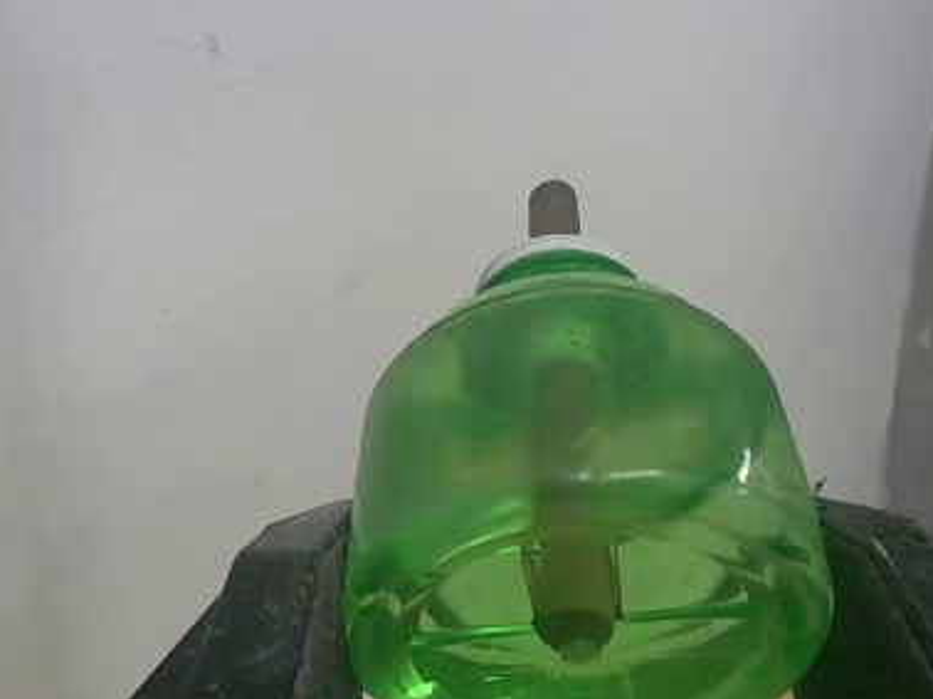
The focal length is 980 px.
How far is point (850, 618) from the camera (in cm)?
8.0
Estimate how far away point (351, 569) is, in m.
0.082
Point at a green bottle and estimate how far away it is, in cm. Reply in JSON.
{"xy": [593, 579], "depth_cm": 7.8}
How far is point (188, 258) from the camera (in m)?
0.208
